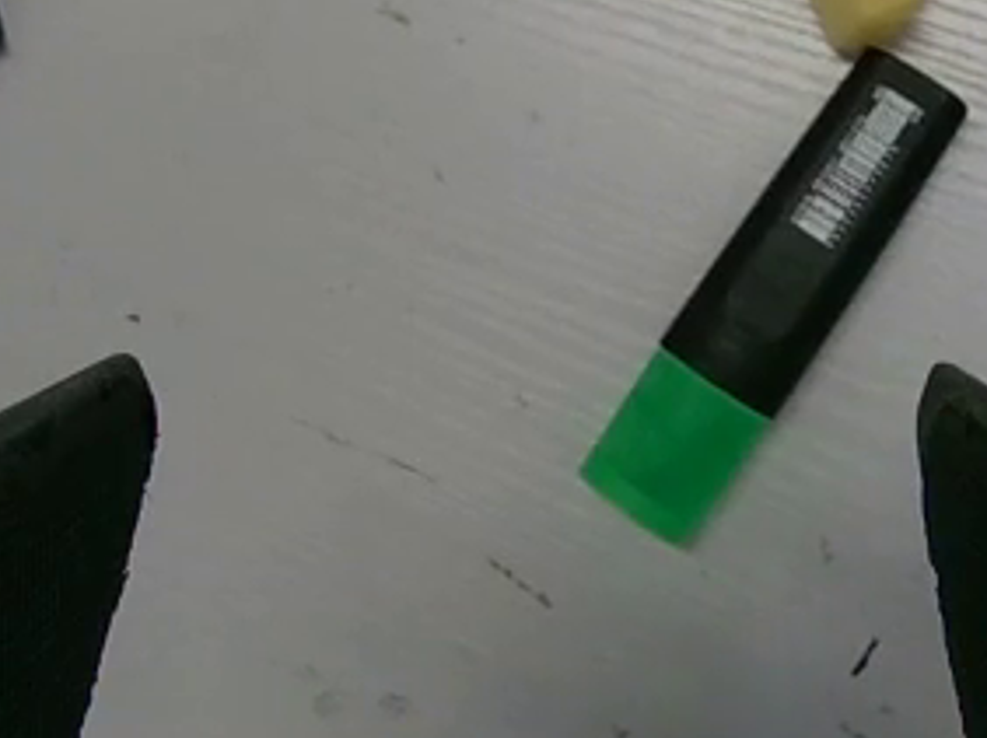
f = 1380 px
the green cap at <677, 438> - width: 2.6 centimetres
